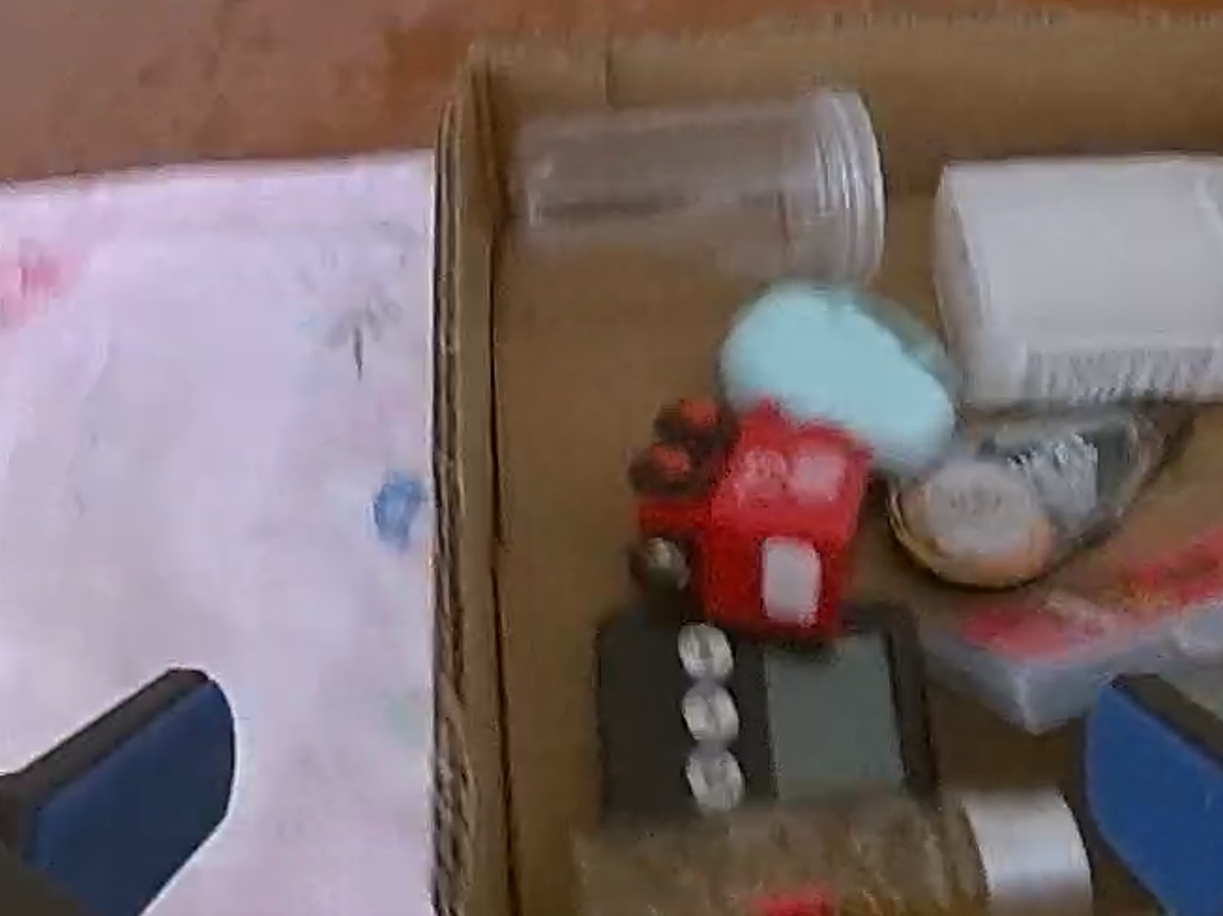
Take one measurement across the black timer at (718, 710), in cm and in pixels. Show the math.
True size ≈ 6.8 cm
Edge pixels: (599, 718), (924, 698)
Size in pixels = sqrt((924 - 599)^2 + (718 - 698)^2) = 326 px
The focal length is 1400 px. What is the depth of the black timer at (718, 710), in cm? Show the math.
Distance from the camera = focal length * true size / size in pixels = 1400 * 6.8 / 326 = 29.2 cm
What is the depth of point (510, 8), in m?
0.494
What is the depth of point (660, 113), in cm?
35.1
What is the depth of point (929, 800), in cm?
24.1
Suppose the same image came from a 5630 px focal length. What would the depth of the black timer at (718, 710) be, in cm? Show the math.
Distance from the camera = focal length * true size / size in pixels = 5630 * 6.8 / 326 = 117.4 cm
